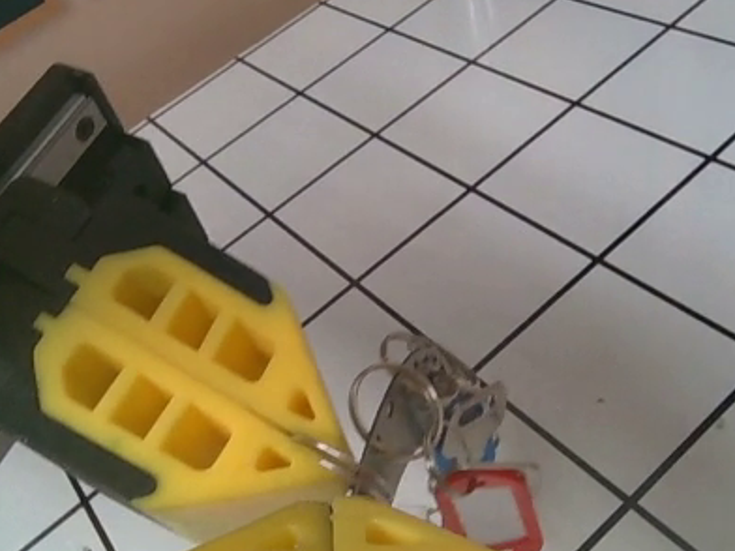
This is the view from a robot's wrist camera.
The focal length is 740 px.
How far is the surface at x=717, y=484 from me, looking through this camera? A rough figure will do.
33 centimeters

What's the range from the camera to the red tag at x=488, y=503? A rough figure will do.
35 centimeters

What's the depth to the surface at x=655, y=372? A rough figure will do.
37 centimeters

Checking: how far is the surface at x=372, y=473 from the red tag at x=488, y=503? A rough figure will do.
22 centimeters

From the surface at x=454, y=29, how far is the surface at x=717, y=484? A rough figure will do.
41 centimeters

Between the surface at x=27, y=463 and the surface at x=659, y=10, how far is it? A rough figure will do.
53 centimeters

what is distance of the surface at x=27, y=463 to the camera
A rough figure will do.
43 centimeters

How far does the camera sit from the surface at x=29, y=473? A rough figure will do.
42 centimeters

